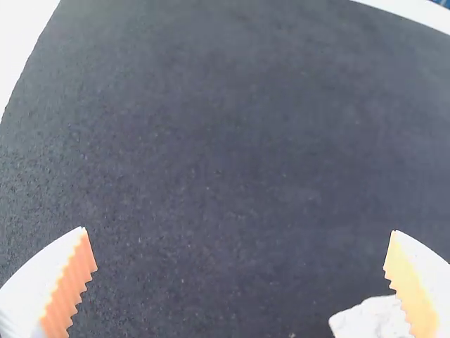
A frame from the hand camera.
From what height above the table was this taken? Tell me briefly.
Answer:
The camera is at 28.5 centimetres.
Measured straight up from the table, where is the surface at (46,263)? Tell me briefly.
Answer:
It's 17.7 centimetres up.
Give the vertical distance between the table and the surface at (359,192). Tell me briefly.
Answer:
Its height is 0.0 centimetres.
